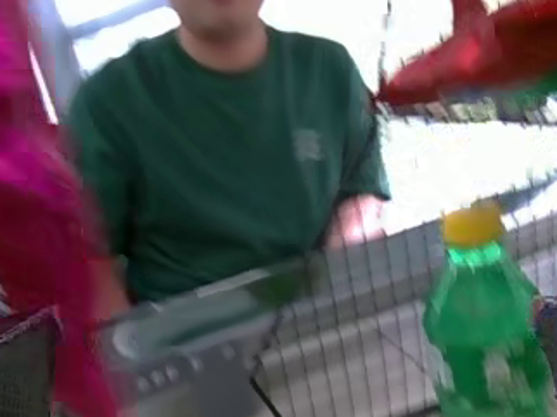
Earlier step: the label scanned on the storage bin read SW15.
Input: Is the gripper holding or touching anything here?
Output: I can't tell, because the view is blurred and no clear grip on an object can be seen.
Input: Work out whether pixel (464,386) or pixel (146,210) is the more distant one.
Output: Pixel (146,210) lies farther out.
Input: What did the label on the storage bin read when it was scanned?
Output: It read SW15.
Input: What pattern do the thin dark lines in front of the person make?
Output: They form a grid, like a net or wire mesh.
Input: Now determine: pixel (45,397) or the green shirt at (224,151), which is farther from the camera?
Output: The green shirt at (224,151), by depth.
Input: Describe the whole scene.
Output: A person in a dark green top is behind a thin mesh, with a grey and silver object in front of them. A green bottle with a yellow cap is on the right, and blurry pink and red shapes show at the edges. The background is very bright and the picture is blurred.
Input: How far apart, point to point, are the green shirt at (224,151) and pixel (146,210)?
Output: It's about 12.7 cm.
